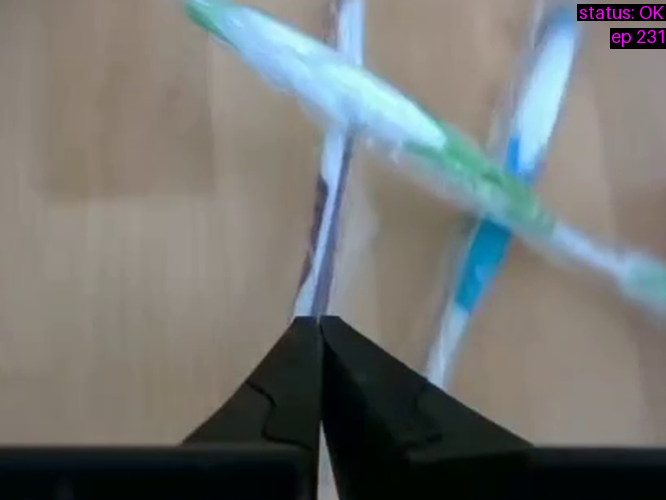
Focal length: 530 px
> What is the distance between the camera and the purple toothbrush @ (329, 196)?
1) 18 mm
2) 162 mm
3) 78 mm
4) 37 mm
2)
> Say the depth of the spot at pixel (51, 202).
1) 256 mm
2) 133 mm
2)
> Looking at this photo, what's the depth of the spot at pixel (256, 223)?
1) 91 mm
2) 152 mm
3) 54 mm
2)
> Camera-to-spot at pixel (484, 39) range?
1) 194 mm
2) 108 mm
1)
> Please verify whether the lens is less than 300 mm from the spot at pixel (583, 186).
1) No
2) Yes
2)
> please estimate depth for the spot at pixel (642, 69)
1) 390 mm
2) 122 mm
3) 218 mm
3)
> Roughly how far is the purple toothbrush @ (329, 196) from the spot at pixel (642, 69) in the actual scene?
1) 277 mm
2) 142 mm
2)
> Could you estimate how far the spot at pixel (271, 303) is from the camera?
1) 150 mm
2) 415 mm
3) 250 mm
1)
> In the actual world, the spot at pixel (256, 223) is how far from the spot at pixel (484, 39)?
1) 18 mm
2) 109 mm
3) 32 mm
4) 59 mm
2)
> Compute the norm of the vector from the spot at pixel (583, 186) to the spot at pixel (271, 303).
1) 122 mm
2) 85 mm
1)
